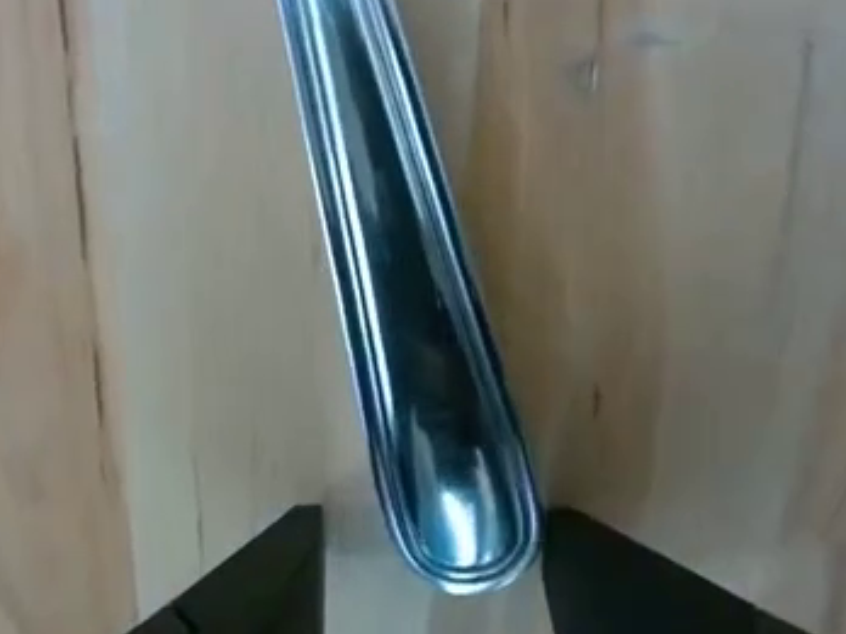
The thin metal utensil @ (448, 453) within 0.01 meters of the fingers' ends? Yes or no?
no
